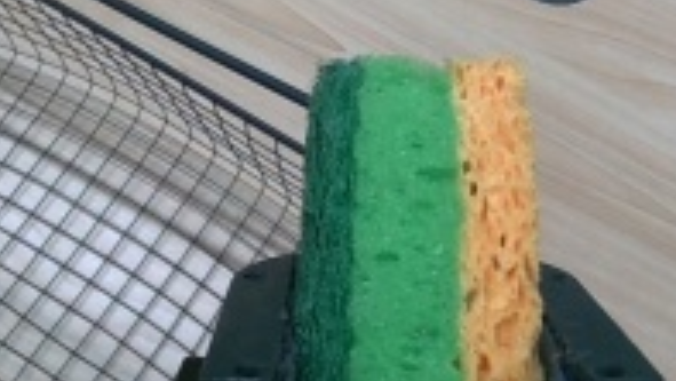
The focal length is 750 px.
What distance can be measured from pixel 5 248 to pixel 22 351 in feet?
0.15

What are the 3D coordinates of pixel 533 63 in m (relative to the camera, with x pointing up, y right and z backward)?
(0.059, 0.093, -0.362)

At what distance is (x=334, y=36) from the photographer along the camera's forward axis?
363mm

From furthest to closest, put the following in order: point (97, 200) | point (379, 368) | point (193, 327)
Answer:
1. point (97, 200)
2. point (193, 327)
3. point (379, 368)

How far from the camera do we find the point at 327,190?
0.09 m

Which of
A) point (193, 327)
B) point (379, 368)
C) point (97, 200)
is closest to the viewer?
point (379, 368)

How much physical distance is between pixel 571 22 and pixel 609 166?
7.8 centimetres

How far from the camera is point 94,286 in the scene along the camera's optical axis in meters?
0.30

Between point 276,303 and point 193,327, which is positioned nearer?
point 276,303

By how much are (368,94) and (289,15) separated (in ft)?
0.95

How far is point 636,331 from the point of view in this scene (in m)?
0.31

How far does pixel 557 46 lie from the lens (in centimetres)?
36.7

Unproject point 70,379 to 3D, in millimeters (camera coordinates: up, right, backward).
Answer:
(-74, -105, -286)

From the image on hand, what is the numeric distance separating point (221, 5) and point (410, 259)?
0.31 metres

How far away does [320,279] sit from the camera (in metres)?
0.08

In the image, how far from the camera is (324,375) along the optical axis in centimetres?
7.6

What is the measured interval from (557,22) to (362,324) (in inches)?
12.94

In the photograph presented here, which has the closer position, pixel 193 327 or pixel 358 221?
pixel 358 221

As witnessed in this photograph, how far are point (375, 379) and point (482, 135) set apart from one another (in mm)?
31

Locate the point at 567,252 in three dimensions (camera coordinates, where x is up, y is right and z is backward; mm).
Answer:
(-27, 99, -322)

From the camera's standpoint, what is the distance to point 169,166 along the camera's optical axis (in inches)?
12.88

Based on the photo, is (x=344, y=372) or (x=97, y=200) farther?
(x=97, y=200)

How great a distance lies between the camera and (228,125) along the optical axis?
338 mm
